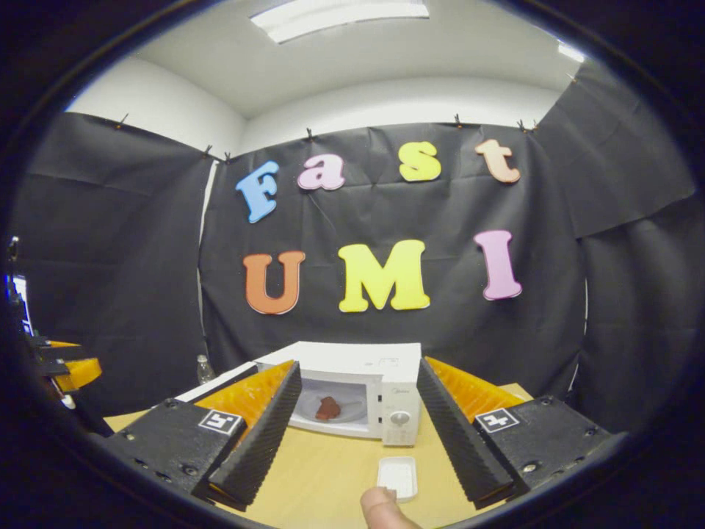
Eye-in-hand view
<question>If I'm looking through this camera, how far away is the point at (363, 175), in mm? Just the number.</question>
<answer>1069</answer>
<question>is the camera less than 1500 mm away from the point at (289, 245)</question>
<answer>Yes.</answer>
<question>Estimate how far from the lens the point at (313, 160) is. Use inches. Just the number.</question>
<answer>44.0</answer>
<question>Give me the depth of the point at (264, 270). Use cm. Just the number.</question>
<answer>104.7</answer>
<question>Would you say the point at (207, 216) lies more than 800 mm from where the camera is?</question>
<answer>Yes.</answer>
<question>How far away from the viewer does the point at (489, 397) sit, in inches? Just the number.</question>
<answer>3.4</answer>
